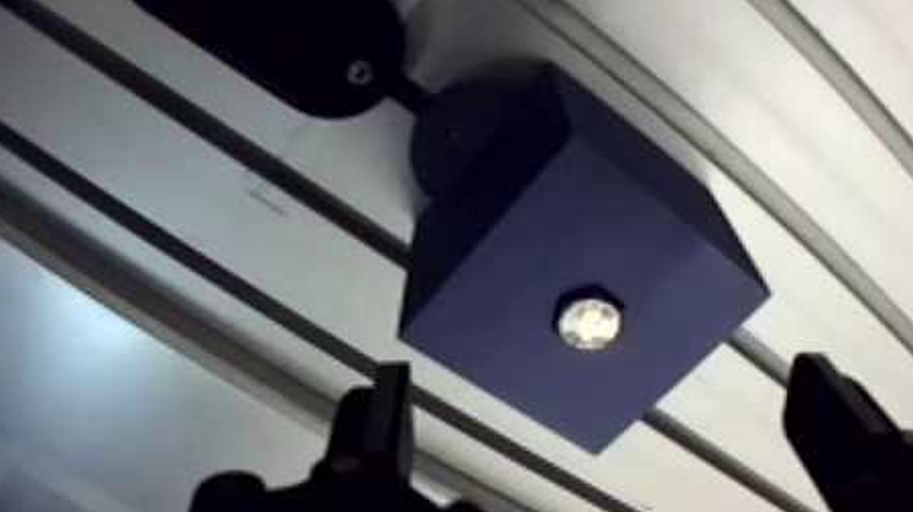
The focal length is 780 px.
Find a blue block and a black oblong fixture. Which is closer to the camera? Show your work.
Blue block: pixel (503, 234), depth ≈ 19.6 cm
Black oblong fixture: pixel (249, 13), depth ≈ 22.1 cm
Compare the depths: 19.6 < 22.1
Answer: blue block
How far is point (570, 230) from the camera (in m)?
0.196
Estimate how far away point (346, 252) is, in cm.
28.0
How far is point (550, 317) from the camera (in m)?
0.209
